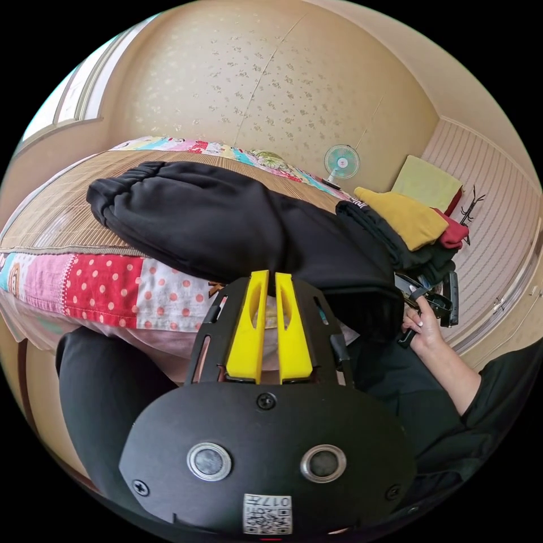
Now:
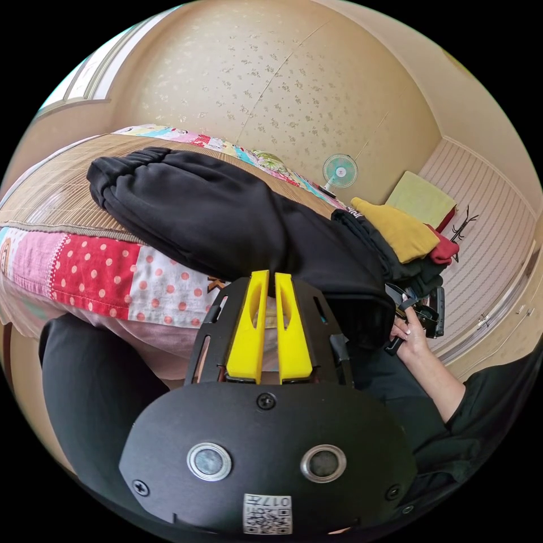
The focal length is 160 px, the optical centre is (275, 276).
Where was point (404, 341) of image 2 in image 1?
[416, 333]
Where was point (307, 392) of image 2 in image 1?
on the gripper
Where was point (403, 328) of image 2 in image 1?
[415, 319]
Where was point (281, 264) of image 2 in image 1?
[280, 264]
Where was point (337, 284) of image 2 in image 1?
[340, 279]
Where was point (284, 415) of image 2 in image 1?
on the gripper
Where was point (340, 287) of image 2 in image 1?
[342, 282]
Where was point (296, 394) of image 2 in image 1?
on the gripper
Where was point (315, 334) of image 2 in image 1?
on the gripper
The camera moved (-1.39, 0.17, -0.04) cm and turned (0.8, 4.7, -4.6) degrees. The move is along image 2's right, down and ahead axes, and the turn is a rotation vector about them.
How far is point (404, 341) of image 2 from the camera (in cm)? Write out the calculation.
Same point in image 1: (416, 333)
Lens distortion: too large to triangulate
Depth by eye ≈ 23.4 cm
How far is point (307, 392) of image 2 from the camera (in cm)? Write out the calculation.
Same point in image 1: it moves with the camera, so can't triangulate
Depth by eye ≈ 4.8 cm
